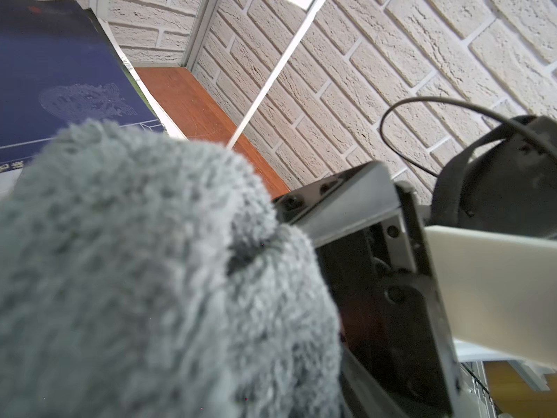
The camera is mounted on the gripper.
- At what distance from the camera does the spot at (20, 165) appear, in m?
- 0.121 m
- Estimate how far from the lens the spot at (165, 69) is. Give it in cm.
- 58.5 cm
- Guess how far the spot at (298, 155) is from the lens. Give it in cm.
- 66.9 cm
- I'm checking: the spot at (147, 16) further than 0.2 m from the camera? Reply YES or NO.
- YES
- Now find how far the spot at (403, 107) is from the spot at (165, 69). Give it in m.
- 0.574 m
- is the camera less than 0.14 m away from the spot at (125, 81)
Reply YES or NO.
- NO
